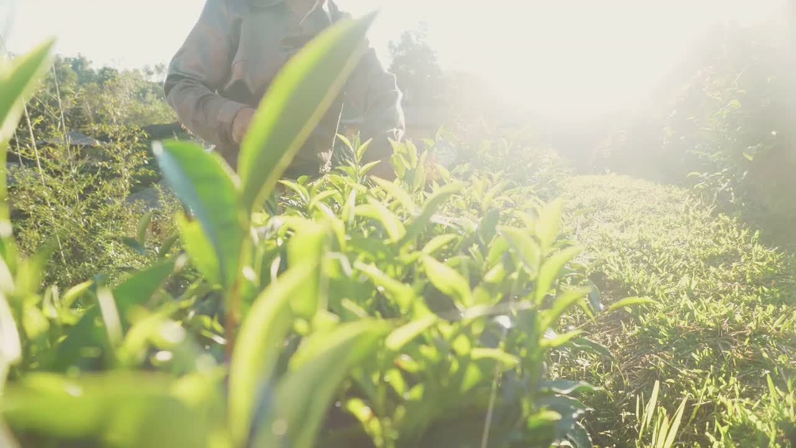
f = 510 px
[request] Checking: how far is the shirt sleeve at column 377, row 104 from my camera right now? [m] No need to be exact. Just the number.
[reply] 1.6
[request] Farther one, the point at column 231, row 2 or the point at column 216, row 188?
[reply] point at column 231, row 2
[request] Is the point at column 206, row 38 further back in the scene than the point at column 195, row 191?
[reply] Yep
